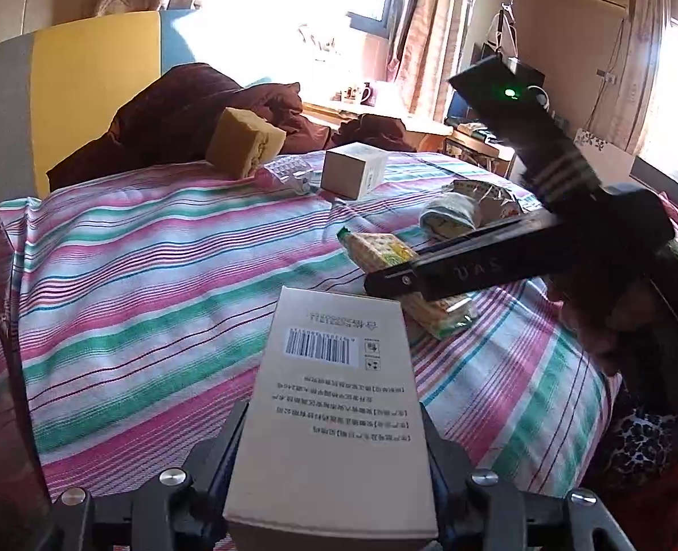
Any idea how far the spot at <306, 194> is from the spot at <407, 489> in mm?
365 mm

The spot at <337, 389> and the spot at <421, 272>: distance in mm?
78 mm

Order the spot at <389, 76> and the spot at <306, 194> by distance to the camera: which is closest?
the spot at <306, 194>

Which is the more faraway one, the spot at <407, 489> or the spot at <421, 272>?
the spot at <421, 272>

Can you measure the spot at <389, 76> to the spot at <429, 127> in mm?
573 mm

